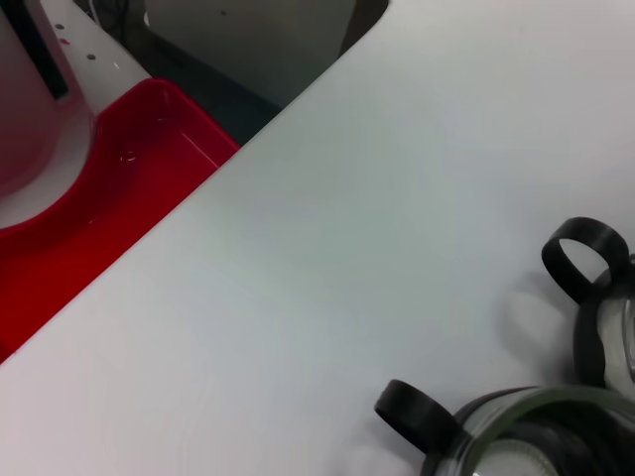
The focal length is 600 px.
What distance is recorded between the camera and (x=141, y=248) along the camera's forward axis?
214 millimetres

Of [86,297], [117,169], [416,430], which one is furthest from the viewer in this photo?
[117,169]

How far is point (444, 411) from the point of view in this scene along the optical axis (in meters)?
0.18

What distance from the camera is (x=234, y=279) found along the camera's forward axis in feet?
0.71

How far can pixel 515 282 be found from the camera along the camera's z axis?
22.8cm

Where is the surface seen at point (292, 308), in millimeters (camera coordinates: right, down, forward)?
(-11, 24, 215)

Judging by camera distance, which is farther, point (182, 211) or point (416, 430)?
point (182, 211)

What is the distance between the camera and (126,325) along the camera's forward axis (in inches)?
8.12

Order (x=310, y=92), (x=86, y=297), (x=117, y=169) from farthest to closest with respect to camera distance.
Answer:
1. (x=117, y=169)
2. (x=310, y=92)
3. (x=86, y=297)

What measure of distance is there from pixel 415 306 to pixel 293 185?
0.211 ft

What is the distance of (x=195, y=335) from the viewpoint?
0.21 meters

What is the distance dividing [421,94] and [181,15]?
81.2 centimetres

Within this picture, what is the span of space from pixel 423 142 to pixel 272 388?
0.11 meters

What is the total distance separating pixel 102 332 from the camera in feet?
0.67

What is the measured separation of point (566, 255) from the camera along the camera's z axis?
0.728 feet

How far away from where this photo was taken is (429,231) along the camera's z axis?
23.0cm

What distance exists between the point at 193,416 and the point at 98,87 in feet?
2.51

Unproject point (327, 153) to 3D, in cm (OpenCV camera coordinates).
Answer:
(0.2, -3.4, 23.4)

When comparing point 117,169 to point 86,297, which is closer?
point 86,297

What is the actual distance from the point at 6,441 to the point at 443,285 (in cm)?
15.6

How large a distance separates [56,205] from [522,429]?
2.132 feet

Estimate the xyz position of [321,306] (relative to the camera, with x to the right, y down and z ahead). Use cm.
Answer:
(-0.1, 2.4, 21.7)

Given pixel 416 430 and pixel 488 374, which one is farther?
pixel 488 374
